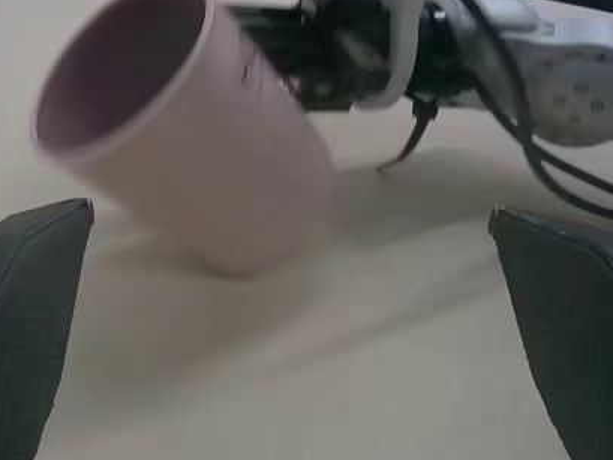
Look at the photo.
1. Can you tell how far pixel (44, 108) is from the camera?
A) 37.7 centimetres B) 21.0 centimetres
B
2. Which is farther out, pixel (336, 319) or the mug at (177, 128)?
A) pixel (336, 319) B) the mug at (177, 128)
A
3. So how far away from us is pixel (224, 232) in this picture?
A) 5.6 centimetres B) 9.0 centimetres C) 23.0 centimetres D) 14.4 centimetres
C
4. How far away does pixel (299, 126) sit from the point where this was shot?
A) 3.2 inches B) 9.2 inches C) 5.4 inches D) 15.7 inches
B
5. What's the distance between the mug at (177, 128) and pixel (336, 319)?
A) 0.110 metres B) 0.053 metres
A
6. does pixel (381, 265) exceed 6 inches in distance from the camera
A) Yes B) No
A
